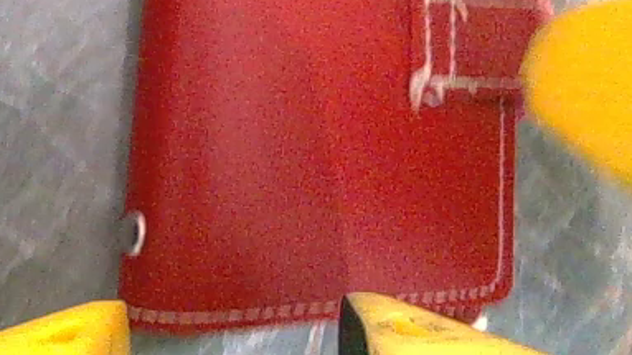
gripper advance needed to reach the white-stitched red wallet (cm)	3.9
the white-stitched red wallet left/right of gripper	right
